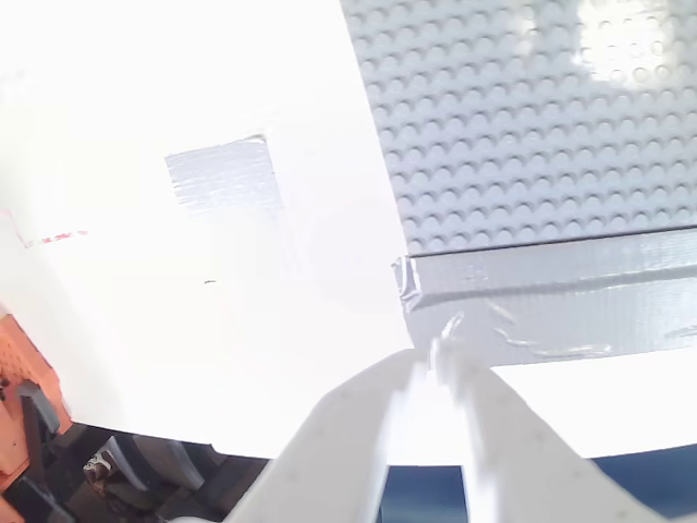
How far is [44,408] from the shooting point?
12.07 inches

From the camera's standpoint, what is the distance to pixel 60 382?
332 mm

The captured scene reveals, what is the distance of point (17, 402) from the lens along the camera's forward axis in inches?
11.96
